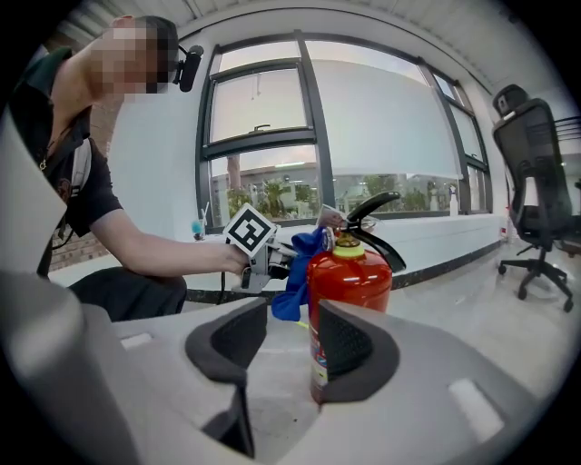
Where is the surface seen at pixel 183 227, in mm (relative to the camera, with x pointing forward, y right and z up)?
(744, -695, 30)

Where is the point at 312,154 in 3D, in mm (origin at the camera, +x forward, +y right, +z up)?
(939, 154, 579)

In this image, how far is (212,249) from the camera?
235 millimetres

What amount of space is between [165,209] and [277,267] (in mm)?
801

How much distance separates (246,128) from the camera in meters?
0.882

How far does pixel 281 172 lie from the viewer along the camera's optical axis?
38.09 inches

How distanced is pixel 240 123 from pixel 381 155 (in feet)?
3.811

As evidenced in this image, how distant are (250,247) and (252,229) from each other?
0.030 m

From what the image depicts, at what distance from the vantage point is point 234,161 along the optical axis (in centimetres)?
96.7

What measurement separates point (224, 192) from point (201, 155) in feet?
1.149

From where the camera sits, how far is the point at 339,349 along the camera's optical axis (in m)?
0.069

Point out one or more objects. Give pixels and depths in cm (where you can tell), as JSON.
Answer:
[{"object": "extinguisher", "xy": [349, 282], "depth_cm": 14.5}, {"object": "cloth", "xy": [295, 273]}]

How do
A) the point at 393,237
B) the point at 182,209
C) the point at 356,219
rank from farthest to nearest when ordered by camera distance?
the point at 182,209 > the point at 393,237 > the point at 356,219

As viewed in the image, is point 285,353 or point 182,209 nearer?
point 285,353

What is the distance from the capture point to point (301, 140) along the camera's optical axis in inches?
34.36

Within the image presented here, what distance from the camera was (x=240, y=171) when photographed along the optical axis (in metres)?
0.978

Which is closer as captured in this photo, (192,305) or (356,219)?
(356,219)

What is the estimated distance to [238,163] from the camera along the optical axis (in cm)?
96.9
